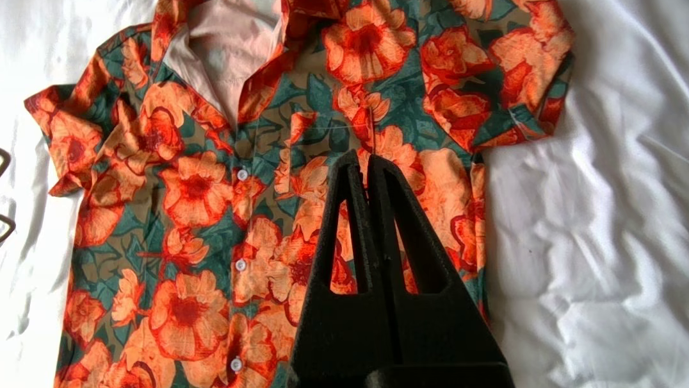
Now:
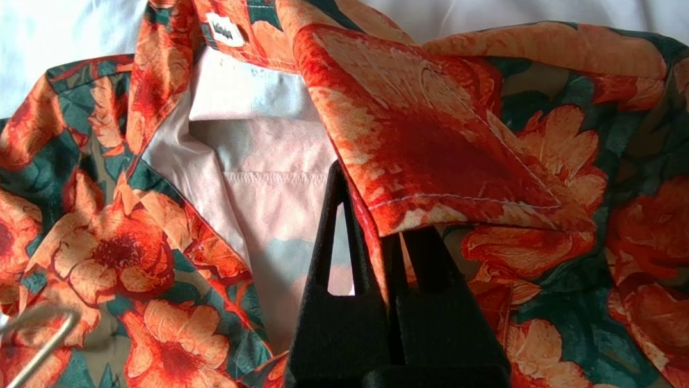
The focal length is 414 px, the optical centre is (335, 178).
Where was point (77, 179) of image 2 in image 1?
[118, 104]
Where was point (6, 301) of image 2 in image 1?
[83, 180]
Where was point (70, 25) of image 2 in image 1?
[114, 17]
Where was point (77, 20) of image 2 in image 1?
[118, 13]
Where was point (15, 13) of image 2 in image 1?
[80, 17]
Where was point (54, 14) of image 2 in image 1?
[103, 13]
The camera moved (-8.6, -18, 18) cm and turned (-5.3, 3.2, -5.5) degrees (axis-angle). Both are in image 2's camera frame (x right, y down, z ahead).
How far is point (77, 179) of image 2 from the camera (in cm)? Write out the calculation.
Same point in image 1: (118, 104)
Lens distortion: small
With the camera's turn undone = (118, 104) rotated by (5.3, -3.2, 5.5) degrees = (92, 38)
Disparity in y = 38 - 179 = -141 px
Pixels from centre = 38 - 178 = -140 px
Depth = (focal length × move down - pixels from centre × move ahead) / disparity = (414 × (-18) - (-140) × 18) / (-141) = (-7452 - (-2520)) / (-141) = -4932 / (-141) = 35.0 cm
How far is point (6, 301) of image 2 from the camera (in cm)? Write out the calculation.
Same point in image 1: (83, 180)
Lens distortion: small
With the camera's turn undone = (83, 180) rotated by (5.3, -3.2, 5.5) degrees = (51, 115)
Disparity in y = 115 - 301 = -186 px
Pixels from centre = 115 - 178 = -63 px
Depth = (focal length × move down - pixels from centre × move ahead) / disparity = (414 × (-18) - (-63) × 18) / (-186) = (-7452 - (-1134)) / (-186) = -6318 / (-186) = 34.0 cm
